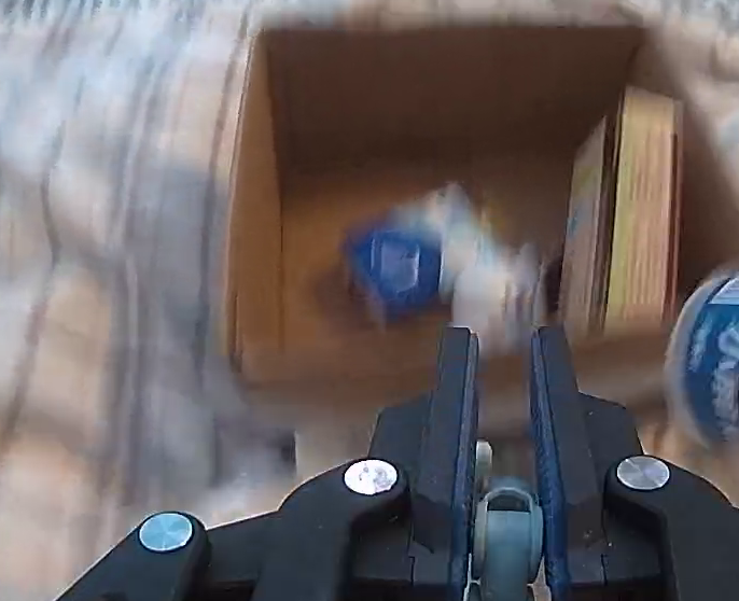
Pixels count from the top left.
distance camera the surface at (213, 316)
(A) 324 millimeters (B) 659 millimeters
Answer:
A
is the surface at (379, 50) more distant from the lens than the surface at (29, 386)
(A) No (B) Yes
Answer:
B
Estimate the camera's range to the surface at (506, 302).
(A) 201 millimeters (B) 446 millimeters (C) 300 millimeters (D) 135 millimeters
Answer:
C
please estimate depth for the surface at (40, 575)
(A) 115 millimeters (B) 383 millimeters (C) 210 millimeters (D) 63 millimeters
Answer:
C
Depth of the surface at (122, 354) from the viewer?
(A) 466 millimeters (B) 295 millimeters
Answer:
B
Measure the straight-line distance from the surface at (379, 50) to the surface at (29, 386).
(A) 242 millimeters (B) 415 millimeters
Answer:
A
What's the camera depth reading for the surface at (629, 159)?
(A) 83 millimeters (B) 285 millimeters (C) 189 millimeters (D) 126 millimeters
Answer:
B
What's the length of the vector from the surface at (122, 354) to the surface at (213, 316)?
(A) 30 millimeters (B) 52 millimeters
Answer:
B
